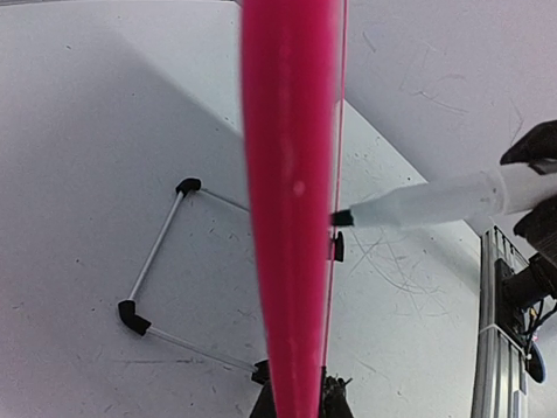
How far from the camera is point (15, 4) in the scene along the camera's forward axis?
372 millimetres

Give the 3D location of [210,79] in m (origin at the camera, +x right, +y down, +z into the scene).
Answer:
(-0.091, -0.170, 0.503)

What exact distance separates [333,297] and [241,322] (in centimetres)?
10.9

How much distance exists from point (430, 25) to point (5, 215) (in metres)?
0.703

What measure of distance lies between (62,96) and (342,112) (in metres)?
0.488

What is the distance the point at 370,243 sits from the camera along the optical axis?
0.468 m

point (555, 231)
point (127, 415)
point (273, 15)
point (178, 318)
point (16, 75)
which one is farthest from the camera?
point (16, 75)

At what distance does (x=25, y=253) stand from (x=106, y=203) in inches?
3.22

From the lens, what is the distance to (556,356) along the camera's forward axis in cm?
59.4

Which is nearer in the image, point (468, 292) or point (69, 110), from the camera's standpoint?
point (69, 110)

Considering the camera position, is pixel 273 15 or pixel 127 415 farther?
pixel 127 415

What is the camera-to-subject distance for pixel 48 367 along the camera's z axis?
19.8cm

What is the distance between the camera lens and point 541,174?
0.218ft

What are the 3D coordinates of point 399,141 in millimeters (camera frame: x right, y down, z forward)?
(239, -132, 751)

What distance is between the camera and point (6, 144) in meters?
0.267

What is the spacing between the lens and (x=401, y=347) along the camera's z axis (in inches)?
14.97

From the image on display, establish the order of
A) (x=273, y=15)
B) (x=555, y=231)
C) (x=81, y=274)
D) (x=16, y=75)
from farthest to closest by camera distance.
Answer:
(x=16, y=75)
(x=81, y=274)
(x=555, y=231)
(x=273, y=15)

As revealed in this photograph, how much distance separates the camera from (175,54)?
0.497 m

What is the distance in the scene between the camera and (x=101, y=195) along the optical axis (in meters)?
0.298

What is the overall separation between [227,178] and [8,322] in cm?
25.2

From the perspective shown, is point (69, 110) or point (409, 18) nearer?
point (69, 110)

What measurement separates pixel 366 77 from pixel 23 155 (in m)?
0.629

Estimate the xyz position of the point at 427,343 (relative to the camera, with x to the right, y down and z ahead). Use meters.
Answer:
(0.166, 0.154, 0.409)
